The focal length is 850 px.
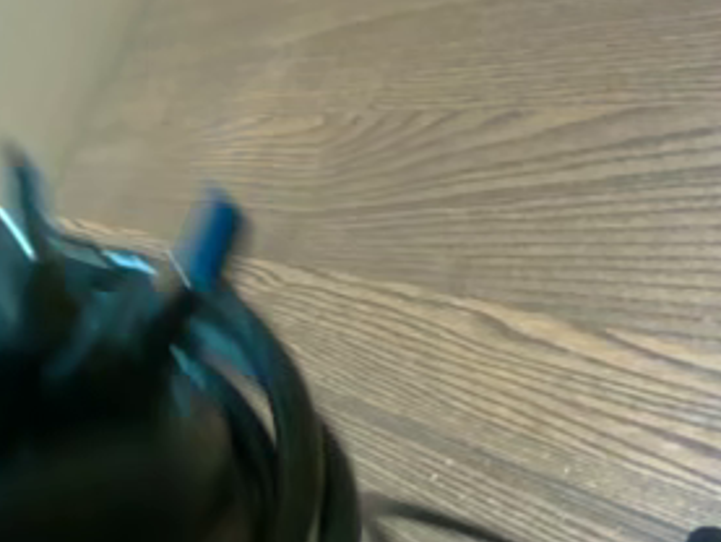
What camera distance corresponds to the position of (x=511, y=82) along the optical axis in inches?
20.59

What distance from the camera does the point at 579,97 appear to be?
482 mm

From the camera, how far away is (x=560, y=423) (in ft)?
1.316

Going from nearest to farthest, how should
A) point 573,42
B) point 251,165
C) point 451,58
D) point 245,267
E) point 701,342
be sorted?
point 701,342
point 573,42
point 451,58
point 245,267
point 251,165

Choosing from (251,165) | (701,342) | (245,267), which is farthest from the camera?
(251,165)

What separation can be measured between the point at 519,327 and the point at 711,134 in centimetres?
12.8

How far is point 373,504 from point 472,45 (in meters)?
0.300

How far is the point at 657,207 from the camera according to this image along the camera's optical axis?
1.373 ft

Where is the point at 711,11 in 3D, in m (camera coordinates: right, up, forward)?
(0.177, 0.132, 0.447)

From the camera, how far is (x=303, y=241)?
0.594 metres

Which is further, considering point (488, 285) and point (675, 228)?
point (488, 285)

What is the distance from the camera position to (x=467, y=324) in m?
0.463

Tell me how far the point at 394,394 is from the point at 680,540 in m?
0.172

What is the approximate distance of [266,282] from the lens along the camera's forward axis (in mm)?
601

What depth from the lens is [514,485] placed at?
402 mm

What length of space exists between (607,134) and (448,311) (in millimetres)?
125

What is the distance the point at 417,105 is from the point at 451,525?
0.282 m

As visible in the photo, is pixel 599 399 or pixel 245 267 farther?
pixel 245 267

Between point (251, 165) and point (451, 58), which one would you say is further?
point (251, 165)

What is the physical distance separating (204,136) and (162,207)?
75 millimetres

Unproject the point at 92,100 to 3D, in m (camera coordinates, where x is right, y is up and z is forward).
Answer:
(-0.325, 0.207, 0.990)

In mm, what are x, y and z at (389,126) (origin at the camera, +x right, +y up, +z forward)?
(18, 100, 586)

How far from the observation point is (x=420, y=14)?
61.9cm
